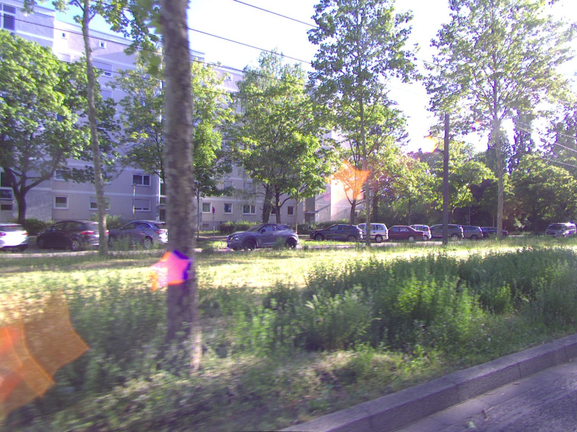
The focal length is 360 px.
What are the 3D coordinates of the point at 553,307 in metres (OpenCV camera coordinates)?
(3.81, 1.27, 5.24)

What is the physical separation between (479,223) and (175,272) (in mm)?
72117

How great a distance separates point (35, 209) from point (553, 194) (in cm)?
6318

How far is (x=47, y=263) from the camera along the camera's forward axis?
9533 mm

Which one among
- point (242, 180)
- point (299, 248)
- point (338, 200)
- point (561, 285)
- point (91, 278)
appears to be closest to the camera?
point (561, 285)

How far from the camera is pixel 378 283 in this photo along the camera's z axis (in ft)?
17.3

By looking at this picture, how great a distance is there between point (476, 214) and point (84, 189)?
2373 inches

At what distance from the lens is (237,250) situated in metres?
14.9

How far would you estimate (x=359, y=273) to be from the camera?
579 cm

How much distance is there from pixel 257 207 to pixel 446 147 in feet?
84.7

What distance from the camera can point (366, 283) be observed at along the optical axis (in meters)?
5.57

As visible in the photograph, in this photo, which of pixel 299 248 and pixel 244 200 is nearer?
pixel 299 248

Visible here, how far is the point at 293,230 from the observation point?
20446mm

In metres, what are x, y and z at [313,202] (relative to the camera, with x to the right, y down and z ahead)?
(3.50, -1.90, 51.05)

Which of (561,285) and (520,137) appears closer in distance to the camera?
(561,285)

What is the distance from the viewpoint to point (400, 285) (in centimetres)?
436

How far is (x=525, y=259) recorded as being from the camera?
7060 millimetres

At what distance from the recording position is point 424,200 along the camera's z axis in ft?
199

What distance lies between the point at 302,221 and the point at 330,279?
117 ft

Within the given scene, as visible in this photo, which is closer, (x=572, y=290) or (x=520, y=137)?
(x=572, y=290)

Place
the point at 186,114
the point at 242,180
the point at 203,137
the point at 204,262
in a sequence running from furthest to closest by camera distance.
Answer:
the point at 242,180, the point at 203,137, the point at 204,262, the point at 186,114

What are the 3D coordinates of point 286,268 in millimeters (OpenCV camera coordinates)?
(-62, 1365, 9509)

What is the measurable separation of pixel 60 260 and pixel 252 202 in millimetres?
37533
